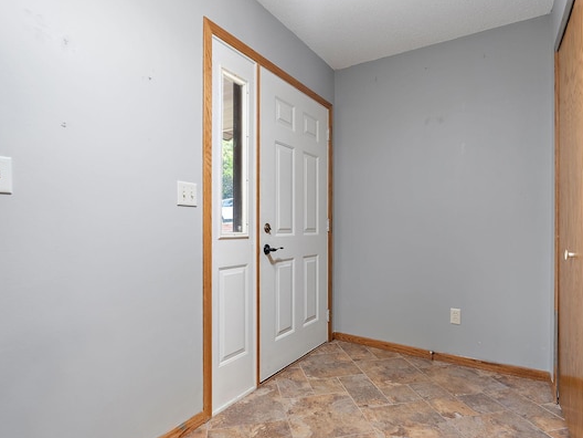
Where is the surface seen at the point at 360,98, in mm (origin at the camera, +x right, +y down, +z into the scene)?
(603, -1039, 2948)

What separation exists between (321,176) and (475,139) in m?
1.20

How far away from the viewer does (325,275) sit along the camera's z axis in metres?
2.95

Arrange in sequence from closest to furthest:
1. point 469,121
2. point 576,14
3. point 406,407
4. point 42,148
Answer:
point 42,148, point 576,14, point 406,407, point 469,121

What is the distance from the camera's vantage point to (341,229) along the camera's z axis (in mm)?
3040

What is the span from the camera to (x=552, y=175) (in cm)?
215

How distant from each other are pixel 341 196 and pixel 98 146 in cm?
206

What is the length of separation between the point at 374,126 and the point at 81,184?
226 cm

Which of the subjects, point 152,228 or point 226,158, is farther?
point 226,158

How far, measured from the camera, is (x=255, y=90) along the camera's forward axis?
7.12 feet

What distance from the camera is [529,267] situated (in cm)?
224

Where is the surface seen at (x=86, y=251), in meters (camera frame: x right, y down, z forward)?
(-0.77, 0.12, 1.32)

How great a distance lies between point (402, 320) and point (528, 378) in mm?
895

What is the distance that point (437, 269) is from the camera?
257cm

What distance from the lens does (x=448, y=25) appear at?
2372 millimetres

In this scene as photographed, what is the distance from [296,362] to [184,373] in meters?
1.06

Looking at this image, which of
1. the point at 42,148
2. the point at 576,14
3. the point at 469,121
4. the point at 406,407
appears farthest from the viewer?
the point at 469,121

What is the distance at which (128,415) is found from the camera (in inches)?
57.1

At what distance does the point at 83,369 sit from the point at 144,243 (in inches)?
20.7

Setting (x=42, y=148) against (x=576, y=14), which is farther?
(x=576, y=14)

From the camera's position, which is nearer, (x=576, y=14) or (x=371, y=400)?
(x=576, y=14)

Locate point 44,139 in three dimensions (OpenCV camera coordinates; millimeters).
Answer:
(-845, -270, 1215)

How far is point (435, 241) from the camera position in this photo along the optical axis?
2587mm
